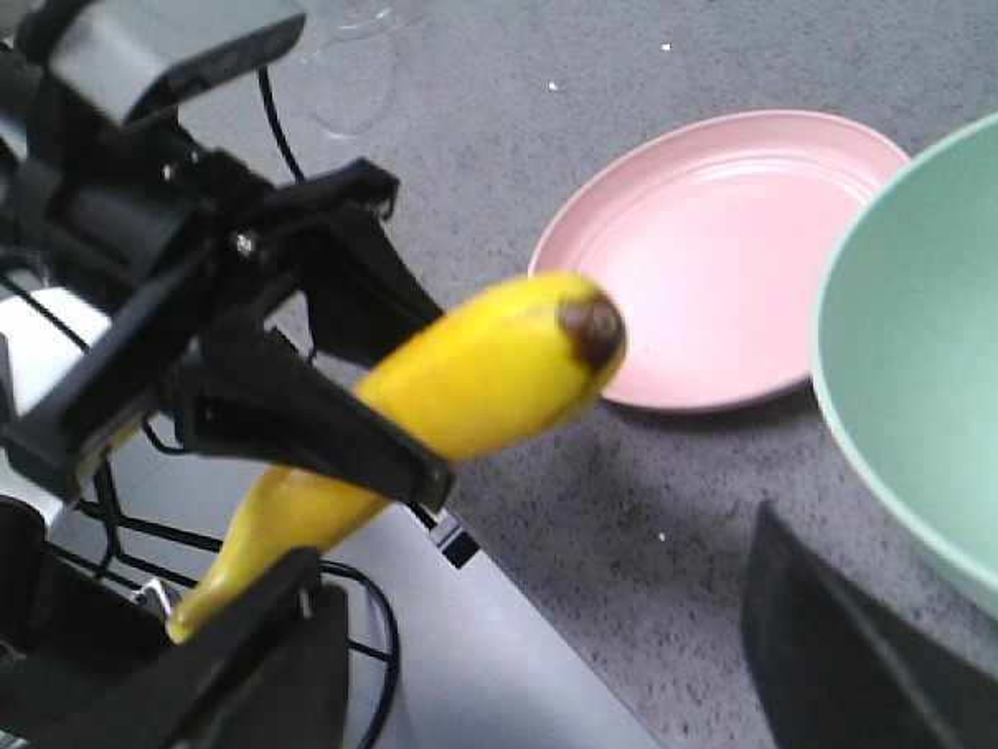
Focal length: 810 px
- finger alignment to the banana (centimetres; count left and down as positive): +1, -1
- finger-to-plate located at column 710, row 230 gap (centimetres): 36
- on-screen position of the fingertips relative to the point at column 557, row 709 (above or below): above
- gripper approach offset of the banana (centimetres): 7
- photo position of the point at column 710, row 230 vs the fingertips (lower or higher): higher
